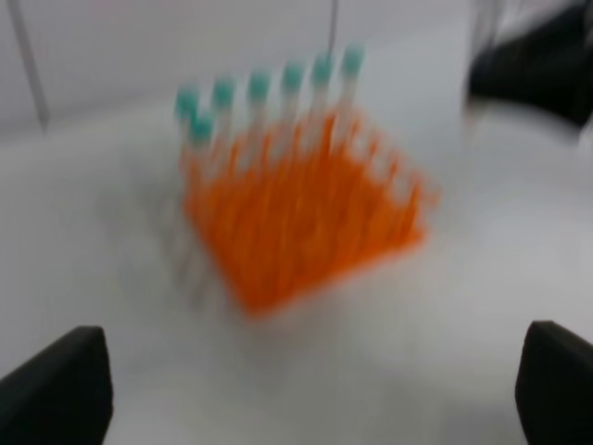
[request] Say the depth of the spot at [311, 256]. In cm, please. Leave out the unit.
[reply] 48.5
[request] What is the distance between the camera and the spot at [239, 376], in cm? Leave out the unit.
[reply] 42.5
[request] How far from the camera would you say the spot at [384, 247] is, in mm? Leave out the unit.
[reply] 525
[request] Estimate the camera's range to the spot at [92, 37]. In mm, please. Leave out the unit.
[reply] 615
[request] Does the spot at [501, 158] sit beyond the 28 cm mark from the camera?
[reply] yes
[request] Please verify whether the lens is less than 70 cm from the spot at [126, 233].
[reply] yes
